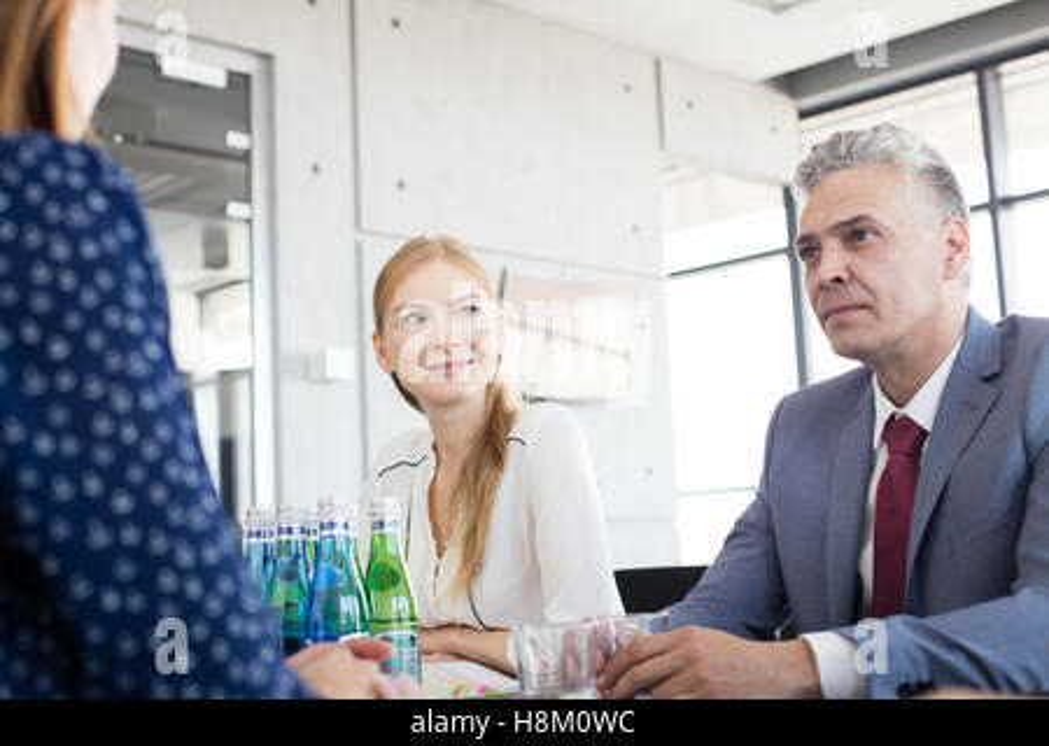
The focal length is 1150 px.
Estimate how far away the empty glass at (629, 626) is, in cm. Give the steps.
Edge pixels: (594, 638), (669, 627)
Actual size ≈ 7.5 cm
Apparent size = √((669 − 594)² + (638 − 627)²) = 76 px
Depth = focal length × actual size / apparent size = 1150 × 7.5 / 76 = 113.5 cm
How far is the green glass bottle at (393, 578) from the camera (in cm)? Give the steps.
Edge pixels: (382, 499), (399, 676)
Actual size ≈ 21.7 cm
Apparent size = √((399 − 382)² + (676 − 499)²) = 178 px
Depth = focal length × actual size / apparent size = 1150 × 21.7 / 178 = 140.2 cm
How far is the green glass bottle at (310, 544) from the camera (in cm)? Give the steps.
Edge pixels: (310, 510), (310, 578)
Actual size ≈ 8.5 cm
Apparent size = 578 − 510 = 68 px
Depth = focal length × actual size / apparent size = 1150 × 8.5 / 68 = 143.8 cm
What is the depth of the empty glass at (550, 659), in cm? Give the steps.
Edge pixels: (515, 655), (597, 655)
Actual size ≈ 7.7 cm
Apparent size = 597 − 515 = 82 px
Depth = focal length × actual size / apparent size = 1150 × 7.7 / 82 = 108.0 cm
